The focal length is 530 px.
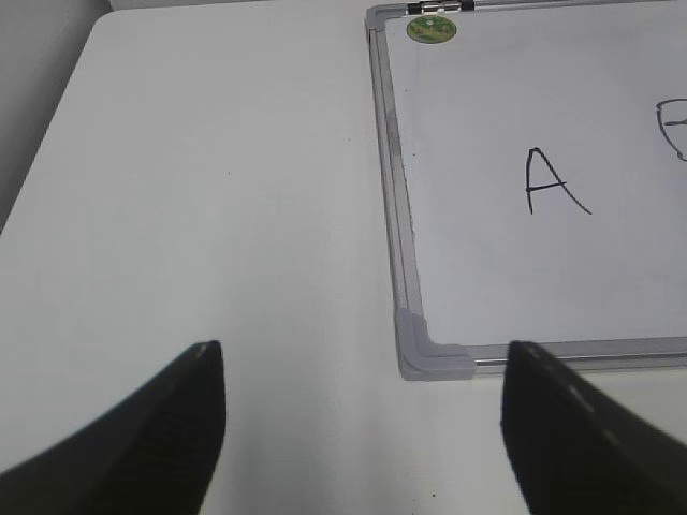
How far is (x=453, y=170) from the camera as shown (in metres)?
0.467

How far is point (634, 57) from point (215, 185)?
0.446m

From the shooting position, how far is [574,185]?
451 millimetres

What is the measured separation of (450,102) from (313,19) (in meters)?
0.217

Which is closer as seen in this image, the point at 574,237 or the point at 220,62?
the point at 574,237

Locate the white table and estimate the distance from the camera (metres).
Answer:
(216, 193), 0.470 metres

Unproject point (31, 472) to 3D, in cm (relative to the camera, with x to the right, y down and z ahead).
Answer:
(-4.2, 3.1, 7.1)

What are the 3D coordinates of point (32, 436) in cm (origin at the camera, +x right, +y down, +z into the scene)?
(-20.2, 12.8, 34.6)

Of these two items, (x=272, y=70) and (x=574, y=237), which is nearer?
(x=574, y=237)

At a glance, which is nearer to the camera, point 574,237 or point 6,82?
point 574,237

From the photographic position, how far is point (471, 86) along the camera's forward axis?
536 mm

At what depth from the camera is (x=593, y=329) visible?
370 millimetres

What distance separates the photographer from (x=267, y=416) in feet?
1.146

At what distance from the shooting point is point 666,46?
56.0 cm

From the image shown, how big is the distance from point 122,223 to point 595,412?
0.434 m

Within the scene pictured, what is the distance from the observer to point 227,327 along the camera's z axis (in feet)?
1.277

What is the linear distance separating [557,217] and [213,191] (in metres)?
0.294

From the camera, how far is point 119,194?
473mm
